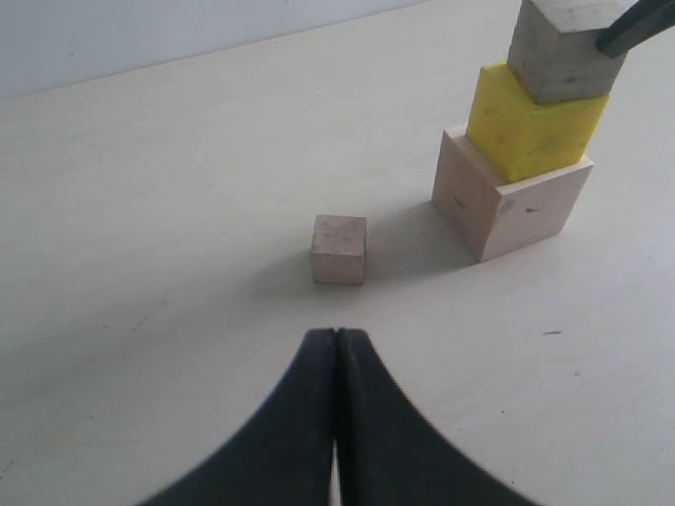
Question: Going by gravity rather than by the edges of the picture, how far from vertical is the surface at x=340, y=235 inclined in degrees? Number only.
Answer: 89

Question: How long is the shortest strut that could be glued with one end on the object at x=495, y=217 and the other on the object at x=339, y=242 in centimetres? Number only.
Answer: 7.8

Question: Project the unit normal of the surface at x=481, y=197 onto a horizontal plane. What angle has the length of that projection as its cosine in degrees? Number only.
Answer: 0

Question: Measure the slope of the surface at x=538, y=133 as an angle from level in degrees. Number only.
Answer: 90

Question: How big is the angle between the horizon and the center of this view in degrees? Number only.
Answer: 52

